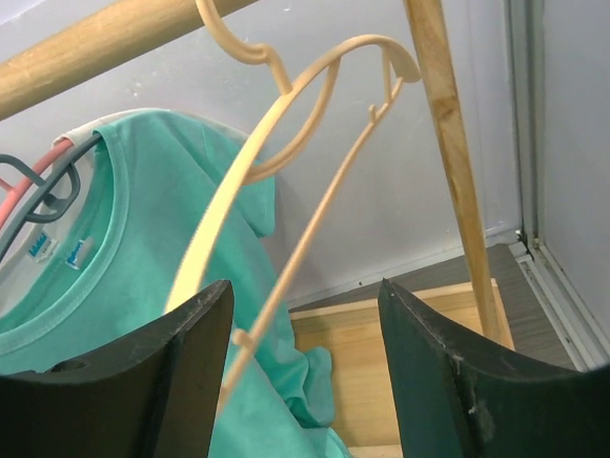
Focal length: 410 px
From the lens, the spot at pixel (489,155) is about 60.8 cm away.
Between the spot at pixel (74,127) and the spot at pixel (413,355), the one closer to the camera is the spot at pixel (413,355).
By my estimate, the spot at pixel (265,310) is 53.5 cm from the camera.
The spot at pixel (382,381) is at a depth of 61.1 cm.
The spot at pixel (569,172) has a depth from the camera of 51.2 cm.
The range from the camera to the spot at pixel (241,299) is 52.3 cm.
